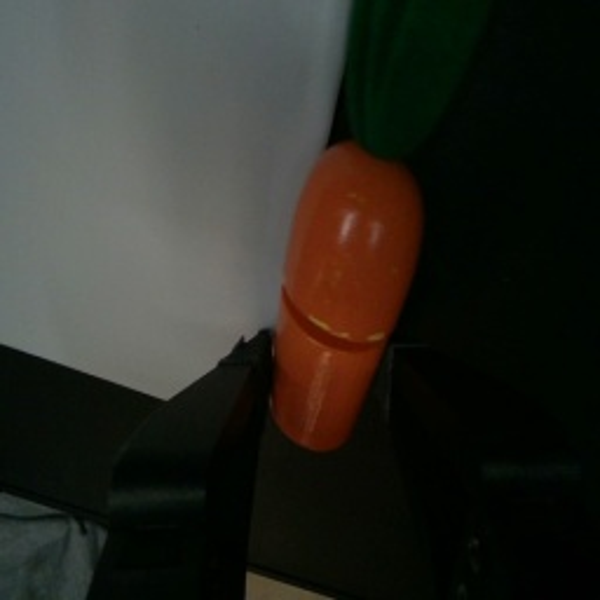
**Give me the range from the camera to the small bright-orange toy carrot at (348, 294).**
100 millimetres

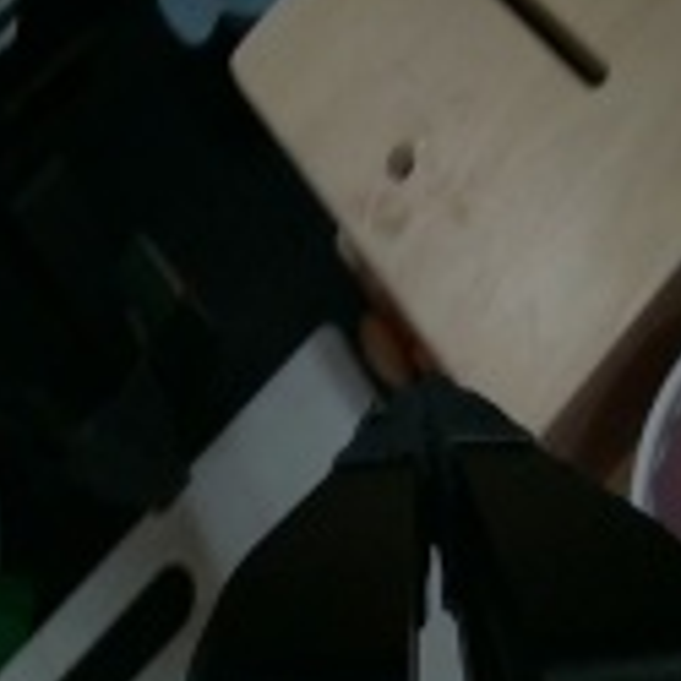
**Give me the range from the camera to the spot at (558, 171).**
223 millimetres

